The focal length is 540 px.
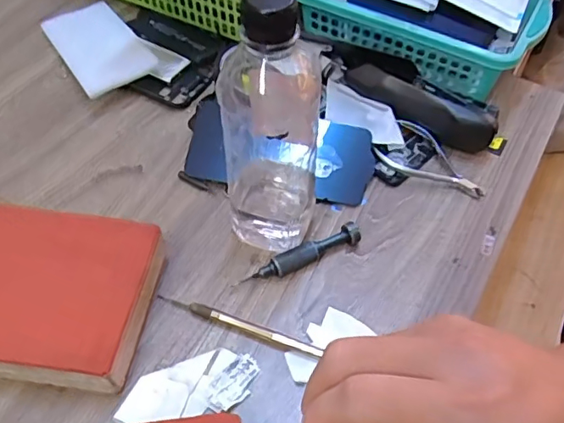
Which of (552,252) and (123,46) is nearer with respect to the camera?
(123,46)

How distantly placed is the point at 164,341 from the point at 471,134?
1.015ft

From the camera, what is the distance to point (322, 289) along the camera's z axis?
395mm

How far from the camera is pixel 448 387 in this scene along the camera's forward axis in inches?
8.09

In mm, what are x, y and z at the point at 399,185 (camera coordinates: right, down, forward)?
(101, -22, 460)

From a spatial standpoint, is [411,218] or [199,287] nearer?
[199,287]

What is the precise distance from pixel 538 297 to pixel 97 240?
1125mm

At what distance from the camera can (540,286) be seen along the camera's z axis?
123.6cm

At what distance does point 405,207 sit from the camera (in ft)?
1.47

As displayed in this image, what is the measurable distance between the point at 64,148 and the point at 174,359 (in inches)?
9.12

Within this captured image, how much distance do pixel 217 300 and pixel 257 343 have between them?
0.04 meters

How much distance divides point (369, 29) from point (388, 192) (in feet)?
0.52

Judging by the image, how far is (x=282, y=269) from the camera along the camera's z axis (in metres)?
0.40

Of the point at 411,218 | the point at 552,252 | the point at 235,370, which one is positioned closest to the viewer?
the point at 235,370

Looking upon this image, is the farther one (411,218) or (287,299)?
(411,218)

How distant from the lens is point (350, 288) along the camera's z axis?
0.40 m

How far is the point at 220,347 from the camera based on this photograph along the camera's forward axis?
366mm

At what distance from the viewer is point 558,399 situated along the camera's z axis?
0.21 metres

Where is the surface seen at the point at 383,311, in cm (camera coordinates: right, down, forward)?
(7.5, 7.4, 38.9)

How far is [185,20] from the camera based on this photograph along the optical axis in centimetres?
58.4

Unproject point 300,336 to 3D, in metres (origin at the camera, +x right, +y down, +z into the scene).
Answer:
(0.013, 0.089, 0.375)

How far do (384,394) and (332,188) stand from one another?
0.846ft

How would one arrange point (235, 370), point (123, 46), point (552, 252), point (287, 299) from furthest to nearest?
point (552, 252) > point (123, 46) > point (287, 299) > point (235, 370)
